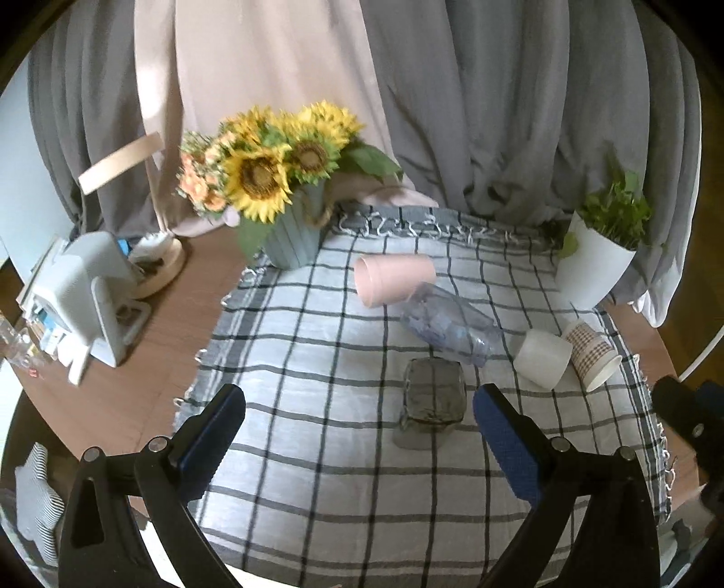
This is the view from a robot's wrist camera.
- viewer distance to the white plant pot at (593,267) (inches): 13
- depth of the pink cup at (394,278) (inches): 15
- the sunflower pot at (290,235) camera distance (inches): 16
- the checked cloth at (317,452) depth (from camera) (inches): 10
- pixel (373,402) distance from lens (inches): 12
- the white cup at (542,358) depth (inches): 11
